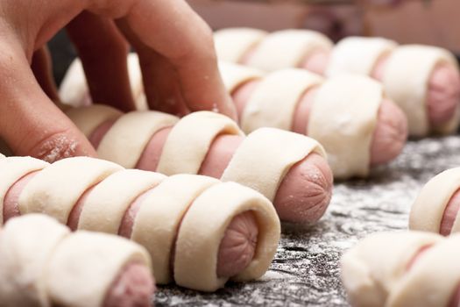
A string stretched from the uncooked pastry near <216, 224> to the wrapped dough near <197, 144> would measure 79 millimetres.
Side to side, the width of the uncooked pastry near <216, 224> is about 36 millimetres.
